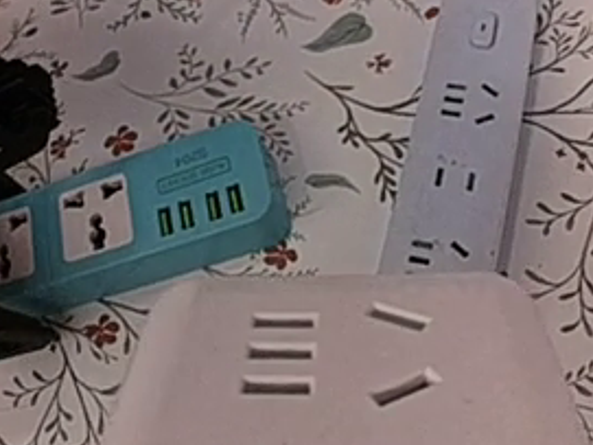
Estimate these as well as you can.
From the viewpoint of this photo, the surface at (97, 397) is 0.32 meters away.
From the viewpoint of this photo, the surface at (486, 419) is 0.08 meters away.
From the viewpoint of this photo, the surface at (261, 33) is 0.37 meters away.
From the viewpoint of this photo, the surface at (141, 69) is 0.38 meters away.
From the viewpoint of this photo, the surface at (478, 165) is 0.29 meters away.
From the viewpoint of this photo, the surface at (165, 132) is 0.36 meters away.
